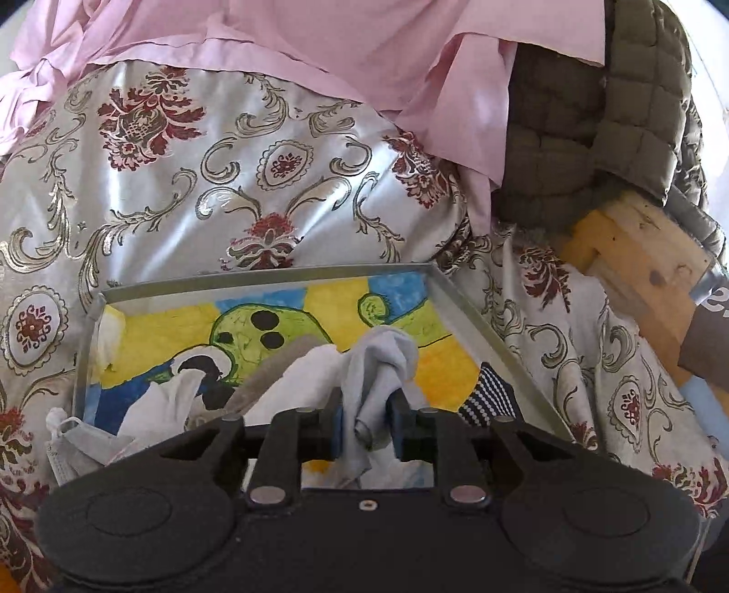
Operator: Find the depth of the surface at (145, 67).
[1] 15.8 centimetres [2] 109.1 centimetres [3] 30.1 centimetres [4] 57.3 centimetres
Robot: 3
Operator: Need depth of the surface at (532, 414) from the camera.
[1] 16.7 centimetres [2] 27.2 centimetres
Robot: 2
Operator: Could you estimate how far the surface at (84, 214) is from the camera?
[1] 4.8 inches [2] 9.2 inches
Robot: 2
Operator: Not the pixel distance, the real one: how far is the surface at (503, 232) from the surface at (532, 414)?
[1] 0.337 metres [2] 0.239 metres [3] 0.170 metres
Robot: 1
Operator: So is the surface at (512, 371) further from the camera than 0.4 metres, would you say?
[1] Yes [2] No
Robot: 2
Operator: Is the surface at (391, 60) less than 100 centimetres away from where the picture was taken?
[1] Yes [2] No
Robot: 1
